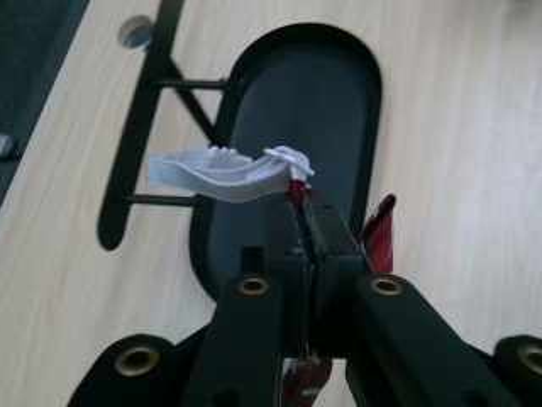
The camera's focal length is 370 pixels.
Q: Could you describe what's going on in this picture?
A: A black gripper is holding a dark red striped fabric item, which looks like a bow tie, with a white strap attached. Below it is a black tray-like object with rounded ends and a dark frame along one side, all seen from above on a light wood-grain surface.
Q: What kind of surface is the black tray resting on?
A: A light wood-grain tabletop
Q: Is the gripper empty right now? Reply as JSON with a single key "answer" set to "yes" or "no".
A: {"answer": "no"}
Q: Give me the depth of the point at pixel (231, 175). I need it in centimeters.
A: 15.4 centimeters
